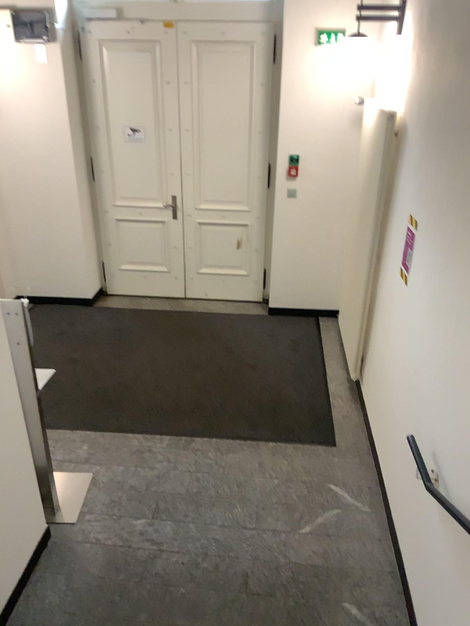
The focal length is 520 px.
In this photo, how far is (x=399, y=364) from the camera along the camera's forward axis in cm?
302

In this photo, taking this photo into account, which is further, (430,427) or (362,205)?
(362,205)

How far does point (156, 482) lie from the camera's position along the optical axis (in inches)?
131

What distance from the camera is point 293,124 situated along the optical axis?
4.64 meters

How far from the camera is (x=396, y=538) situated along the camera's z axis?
2.84m

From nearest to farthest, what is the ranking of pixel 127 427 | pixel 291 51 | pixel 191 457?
1. pixel 191 457
2. pixel 127 427
3. pixel 291 51

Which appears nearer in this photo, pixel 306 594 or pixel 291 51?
pixel 306 594

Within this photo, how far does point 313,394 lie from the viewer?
422 centimetres

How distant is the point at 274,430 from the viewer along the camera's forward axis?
381 centimetres

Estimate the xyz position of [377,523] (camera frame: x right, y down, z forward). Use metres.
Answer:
(0.84, 1.28, 3.05)

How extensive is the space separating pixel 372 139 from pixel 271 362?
6.71ft

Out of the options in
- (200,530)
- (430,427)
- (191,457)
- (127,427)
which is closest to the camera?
(430,427)

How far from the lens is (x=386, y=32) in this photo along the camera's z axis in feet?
11.1

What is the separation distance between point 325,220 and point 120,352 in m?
2.30

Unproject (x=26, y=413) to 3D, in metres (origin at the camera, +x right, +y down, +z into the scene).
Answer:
(-0.97, 0.50, 2.43)

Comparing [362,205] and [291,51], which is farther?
[291,51]

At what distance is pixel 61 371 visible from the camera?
175 inches

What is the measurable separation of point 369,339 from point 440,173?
172cm

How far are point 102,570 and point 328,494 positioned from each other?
1396 mm

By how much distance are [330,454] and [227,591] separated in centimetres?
125

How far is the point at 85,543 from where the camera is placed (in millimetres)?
2893

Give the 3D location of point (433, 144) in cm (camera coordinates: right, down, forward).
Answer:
(99, -81, 258)

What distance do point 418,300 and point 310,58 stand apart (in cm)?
278
